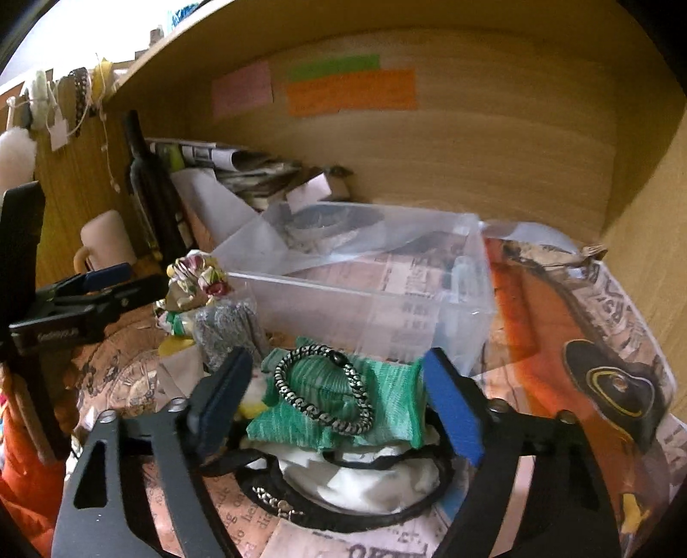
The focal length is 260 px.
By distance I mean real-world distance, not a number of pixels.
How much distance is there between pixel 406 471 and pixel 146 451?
131mm

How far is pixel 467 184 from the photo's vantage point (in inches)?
12.98

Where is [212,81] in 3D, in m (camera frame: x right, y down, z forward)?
(-0.246, -0.403, 0.366)

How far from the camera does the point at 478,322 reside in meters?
0.155

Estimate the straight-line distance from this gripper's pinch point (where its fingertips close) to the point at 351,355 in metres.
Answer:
0.035

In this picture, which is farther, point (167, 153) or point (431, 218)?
point (167, 153)

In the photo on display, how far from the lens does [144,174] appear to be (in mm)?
282

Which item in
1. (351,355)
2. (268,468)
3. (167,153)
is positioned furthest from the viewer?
(167,153)

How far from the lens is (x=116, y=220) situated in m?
0.304

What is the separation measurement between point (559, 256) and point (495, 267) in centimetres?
13.5

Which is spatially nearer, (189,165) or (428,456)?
(428,456)

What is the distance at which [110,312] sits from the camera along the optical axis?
114mm

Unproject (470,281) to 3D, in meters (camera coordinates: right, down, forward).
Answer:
(0.131, -0.003, 0.237)

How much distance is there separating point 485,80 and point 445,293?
0.963 feet

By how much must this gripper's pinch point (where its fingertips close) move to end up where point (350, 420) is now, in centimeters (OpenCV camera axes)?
(0.6, 3.8, 0.3)

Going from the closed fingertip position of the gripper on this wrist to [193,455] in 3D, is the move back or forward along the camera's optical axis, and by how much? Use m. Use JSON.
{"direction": "back", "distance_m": 0.075}

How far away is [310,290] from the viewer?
19.5 cm

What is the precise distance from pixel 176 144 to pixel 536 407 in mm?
549

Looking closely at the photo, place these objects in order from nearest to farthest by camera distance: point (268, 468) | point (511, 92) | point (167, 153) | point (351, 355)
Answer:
point (268, 468)
point (351, 355)
point (511, 92)
point (167, 153)

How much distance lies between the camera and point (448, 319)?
0.541ft

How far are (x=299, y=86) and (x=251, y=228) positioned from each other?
0.255 metres

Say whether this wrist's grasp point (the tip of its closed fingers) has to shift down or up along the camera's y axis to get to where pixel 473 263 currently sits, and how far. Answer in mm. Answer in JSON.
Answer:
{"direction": "up", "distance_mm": 57}

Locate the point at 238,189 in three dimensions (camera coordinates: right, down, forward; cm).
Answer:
(-14.5, -13.9, 35.2)

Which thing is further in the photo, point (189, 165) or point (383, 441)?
point (189, 165)

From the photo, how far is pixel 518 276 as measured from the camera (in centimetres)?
29.3

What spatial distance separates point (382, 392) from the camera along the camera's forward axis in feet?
0.471

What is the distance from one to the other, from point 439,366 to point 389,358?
0.130m
